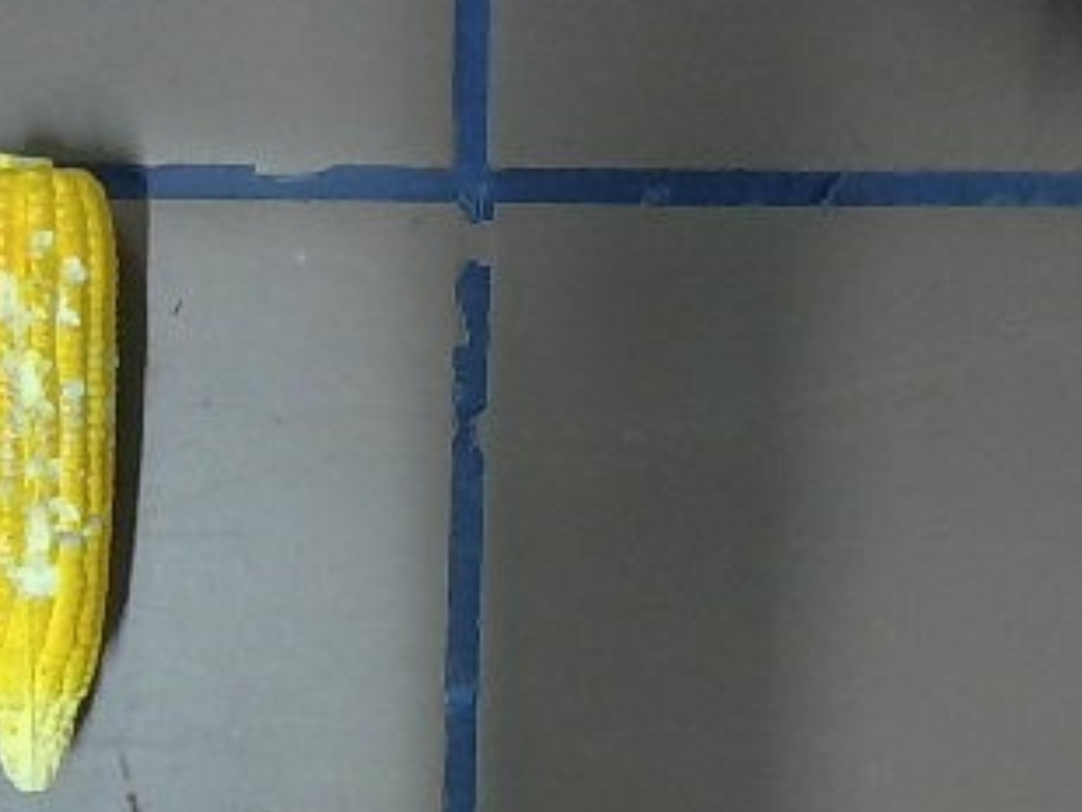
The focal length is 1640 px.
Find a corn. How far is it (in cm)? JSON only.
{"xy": [22, 264], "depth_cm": 42.8}
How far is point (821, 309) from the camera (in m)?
0.482
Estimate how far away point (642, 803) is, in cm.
52.1
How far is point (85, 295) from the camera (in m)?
0.436
